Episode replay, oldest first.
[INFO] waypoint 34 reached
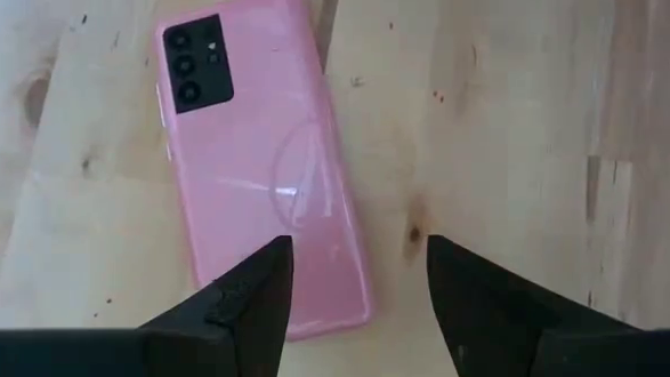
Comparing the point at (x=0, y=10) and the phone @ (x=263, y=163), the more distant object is the point at (x=0, y=10).
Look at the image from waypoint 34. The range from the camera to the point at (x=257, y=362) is 7.1 cm.
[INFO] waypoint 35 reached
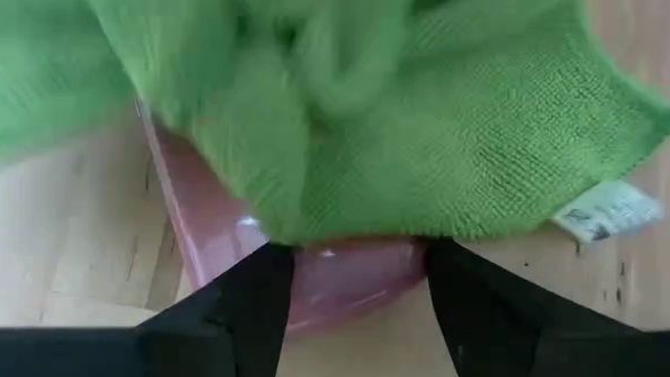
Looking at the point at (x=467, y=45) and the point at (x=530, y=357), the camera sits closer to the point at (x=530, y=357).
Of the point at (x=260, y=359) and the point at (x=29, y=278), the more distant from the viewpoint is the point at (x=29, y=278).
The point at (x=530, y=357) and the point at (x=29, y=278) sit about 14.3 cm from each other.
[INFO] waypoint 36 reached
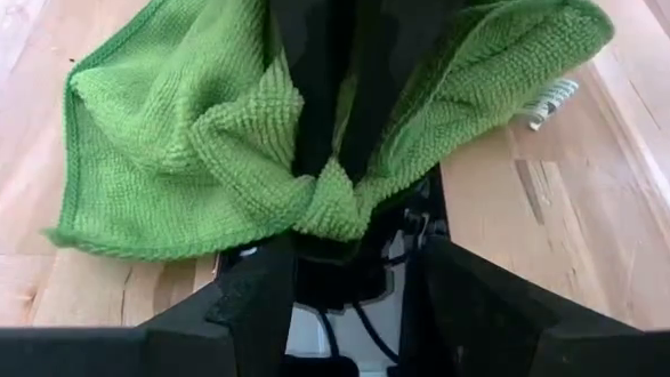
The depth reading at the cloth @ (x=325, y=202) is 11.0 cm.
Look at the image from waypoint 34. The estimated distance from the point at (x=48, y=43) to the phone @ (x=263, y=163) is 13.1 cm.
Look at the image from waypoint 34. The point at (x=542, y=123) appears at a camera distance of 16.2 cm.
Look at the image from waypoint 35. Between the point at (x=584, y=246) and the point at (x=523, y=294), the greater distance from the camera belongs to the point at (x=584, y=246).
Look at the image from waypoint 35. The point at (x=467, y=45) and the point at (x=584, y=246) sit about 7.0 cm from each other.
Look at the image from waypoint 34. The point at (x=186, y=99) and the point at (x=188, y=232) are 5.8 cm apart.
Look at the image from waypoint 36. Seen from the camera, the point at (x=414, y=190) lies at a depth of 13.2 cm.
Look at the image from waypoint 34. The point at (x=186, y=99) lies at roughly 16.2 cm from the camera.
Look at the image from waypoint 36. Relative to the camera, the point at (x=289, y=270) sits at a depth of 9.6 cm.
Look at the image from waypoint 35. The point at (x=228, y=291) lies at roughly 6.9 cm from the camera.
